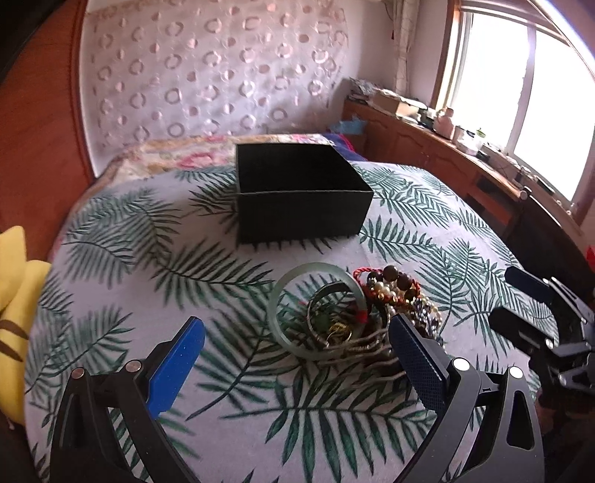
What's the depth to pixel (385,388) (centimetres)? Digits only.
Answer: 13.4
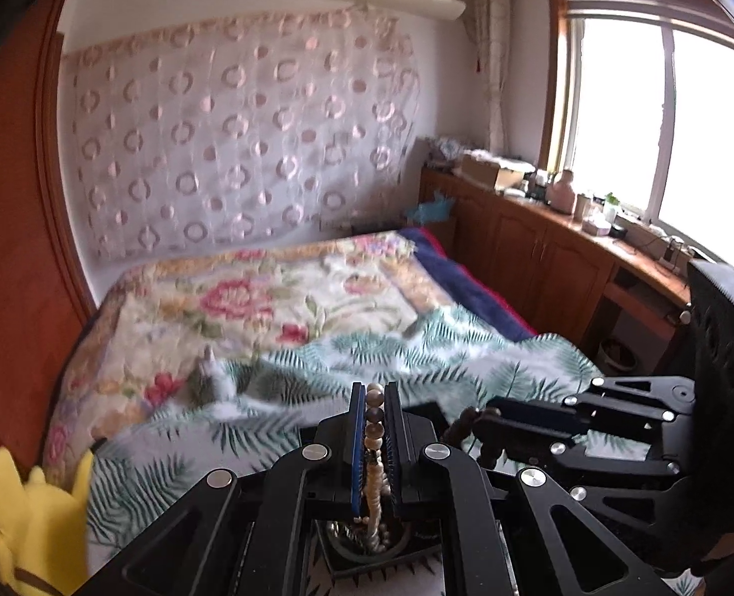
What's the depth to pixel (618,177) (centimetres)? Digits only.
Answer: 120.8
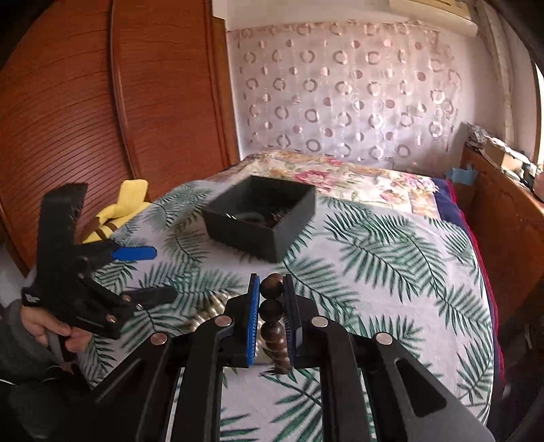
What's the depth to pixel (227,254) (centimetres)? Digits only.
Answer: 29.1
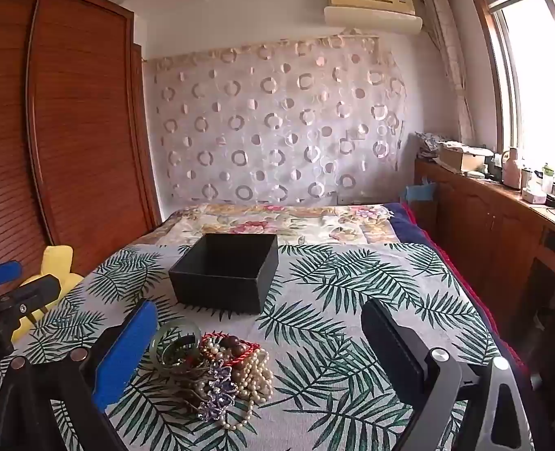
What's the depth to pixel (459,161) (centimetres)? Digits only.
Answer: 132.8
